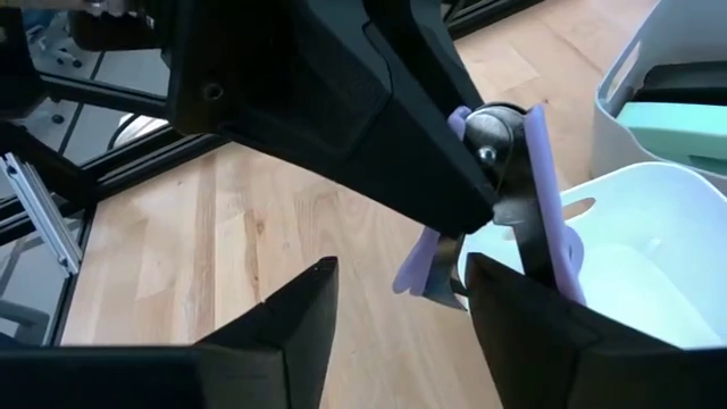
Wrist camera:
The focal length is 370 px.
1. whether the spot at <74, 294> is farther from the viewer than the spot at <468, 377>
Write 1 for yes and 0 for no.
1
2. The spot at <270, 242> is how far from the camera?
The spot at <270, 242> sits about 0.339 m away.
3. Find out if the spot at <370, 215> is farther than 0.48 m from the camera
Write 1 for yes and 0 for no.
0
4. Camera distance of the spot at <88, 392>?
The spot at <88, 392> sits about 0.037 m away.
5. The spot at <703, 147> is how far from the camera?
It's roughly 0.198 m from the lens.
